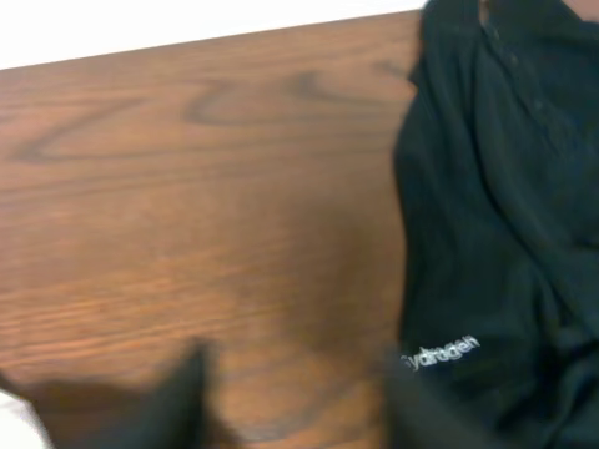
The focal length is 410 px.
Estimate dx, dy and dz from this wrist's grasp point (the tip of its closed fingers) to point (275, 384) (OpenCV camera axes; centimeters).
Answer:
(-1.3, 5.9, 14.0)

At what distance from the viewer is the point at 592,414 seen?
0.209 meters

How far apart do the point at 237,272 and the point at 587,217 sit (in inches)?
8.98

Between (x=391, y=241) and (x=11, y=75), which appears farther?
(x=11, y=75)

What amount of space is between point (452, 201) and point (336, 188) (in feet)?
0.263

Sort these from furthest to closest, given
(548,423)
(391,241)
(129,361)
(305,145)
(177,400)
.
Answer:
(305,145) > (391,241) > (129,361) > (548,423) > (177,400)

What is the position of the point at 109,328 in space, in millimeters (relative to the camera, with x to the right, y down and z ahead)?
(-119, 65, 252)

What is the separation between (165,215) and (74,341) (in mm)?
99

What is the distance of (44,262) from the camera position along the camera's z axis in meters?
0.274

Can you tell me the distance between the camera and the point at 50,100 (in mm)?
344

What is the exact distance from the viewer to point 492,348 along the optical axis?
23.1 centimetres

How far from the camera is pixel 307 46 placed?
1.201ft

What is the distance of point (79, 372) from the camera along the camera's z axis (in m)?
0.240

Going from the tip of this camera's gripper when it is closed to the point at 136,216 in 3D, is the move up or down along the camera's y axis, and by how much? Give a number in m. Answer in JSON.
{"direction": "up", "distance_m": 0.040}

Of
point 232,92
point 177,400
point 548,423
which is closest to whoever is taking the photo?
point 177,400

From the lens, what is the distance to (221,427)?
0.225 metres

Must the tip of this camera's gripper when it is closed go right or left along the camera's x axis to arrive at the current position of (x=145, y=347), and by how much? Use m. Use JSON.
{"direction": "left", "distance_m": 0.093}

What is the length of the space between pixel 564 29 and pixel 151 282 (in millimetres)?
389

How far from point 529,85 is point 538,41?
5.7cm

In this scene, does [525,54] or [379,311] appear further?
[525,54]

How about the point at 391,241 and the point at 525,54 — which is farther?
the point at 525,54

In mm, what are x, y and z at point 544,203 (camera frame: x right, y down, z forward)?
(159, -13, 263)

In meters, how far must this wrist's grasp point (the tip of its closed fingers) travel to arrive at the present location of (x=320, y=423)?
0.151

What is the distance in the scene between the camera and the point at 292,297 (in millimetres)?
259

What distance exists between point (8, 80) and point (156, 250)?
0.766ft

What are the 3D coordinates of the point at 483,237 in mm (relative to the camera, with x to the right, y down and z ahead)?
(117, 8, 257)

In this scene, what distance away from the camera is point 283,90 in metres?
0.342
